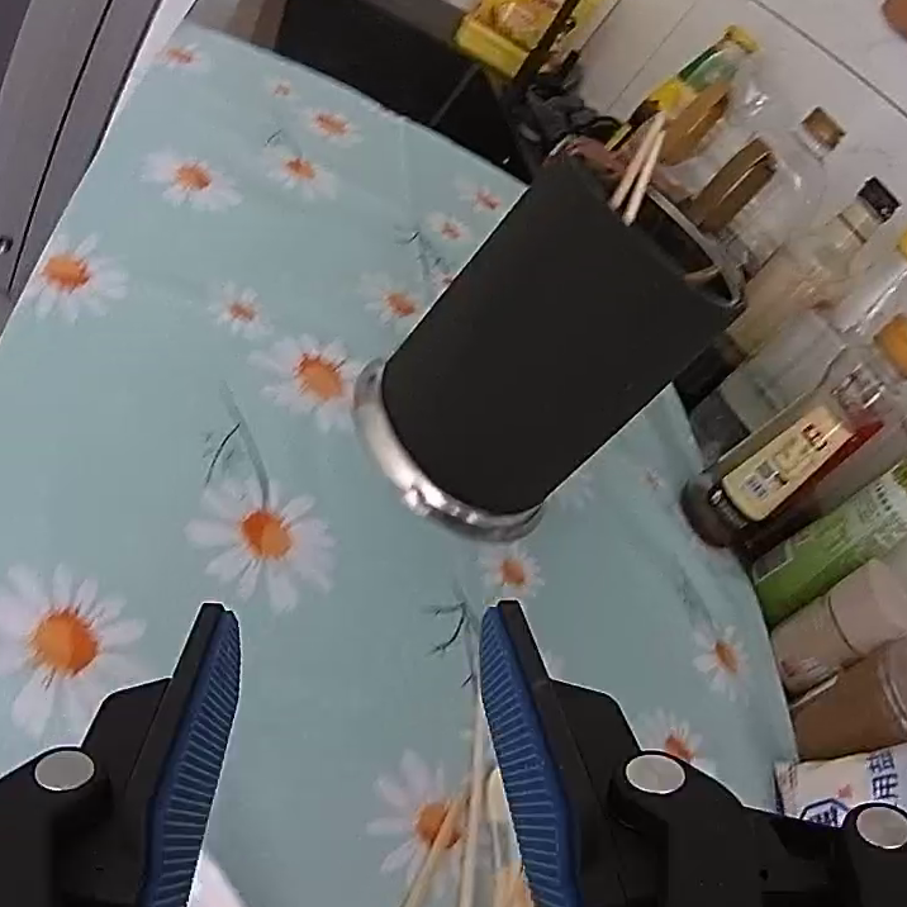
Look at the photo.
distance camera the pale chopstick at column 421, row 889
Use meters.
Approximately 0.24m.
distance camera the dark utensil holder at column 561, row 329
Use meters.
Approximately 0.31m.
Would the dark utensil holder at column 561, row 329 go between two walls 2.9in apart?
nope
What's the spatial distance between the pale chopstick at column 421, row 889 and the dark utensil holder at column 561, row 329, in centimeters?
roughly 22cm
